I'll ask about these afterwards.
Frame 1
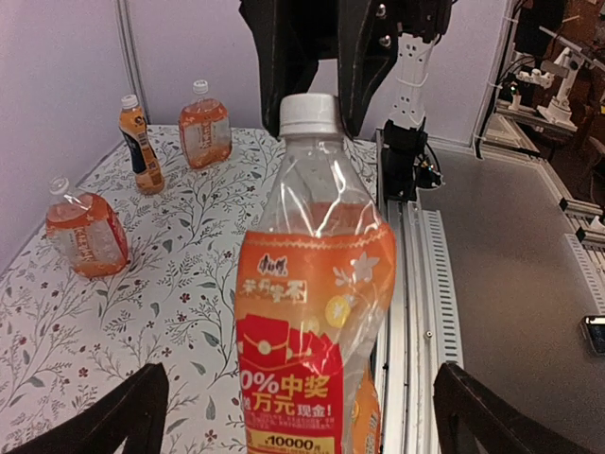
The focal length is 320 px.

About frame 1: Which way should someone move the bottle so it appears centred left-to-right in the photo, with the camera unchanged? right
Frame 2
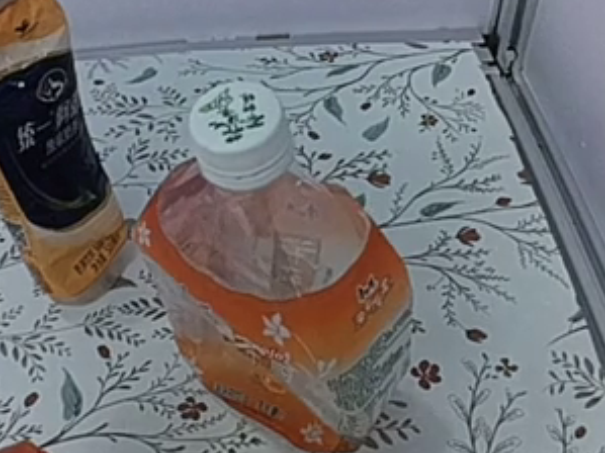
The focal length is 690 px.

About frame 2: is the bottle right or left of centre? left
